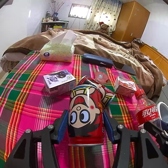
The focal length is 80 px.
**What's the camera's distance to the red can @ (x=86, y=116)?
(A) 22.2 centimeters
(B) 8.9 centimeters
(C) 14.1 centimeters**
B

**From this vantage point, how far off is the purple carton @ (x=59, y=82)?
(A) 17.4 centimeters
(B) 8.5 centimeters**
A

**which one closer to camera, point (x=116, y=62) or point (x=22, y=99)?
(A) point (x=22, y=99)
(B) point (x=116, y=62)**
A

